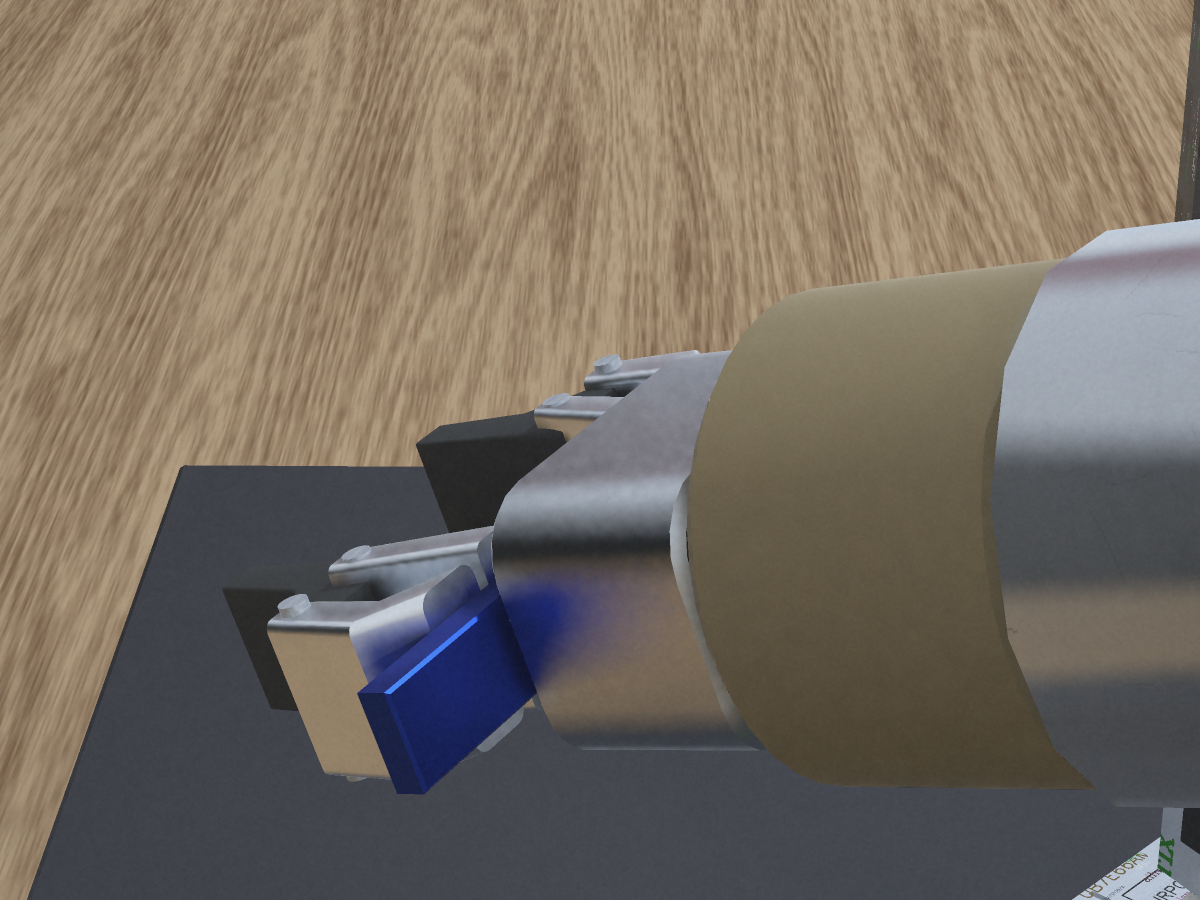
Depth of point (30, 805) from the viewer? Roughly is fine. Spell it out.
Two hundred one centimetres
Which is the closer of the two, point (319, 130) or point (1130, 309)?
Point (1130, 309)
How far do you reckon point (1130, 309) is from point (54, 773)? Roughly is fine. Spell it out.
One hundred seventy-nine centimetres
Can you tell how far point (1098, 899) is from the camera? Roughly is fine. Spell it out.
Seventy-two centimetres
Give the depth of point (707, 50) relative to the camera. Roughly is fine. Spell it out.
Three hundred sixty-eight centimetres
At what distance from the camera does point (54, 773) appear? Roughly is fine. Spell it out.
Two hundred five centimetres
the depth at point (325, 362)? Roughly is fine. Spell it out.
Two hundred seventy-four centimetres
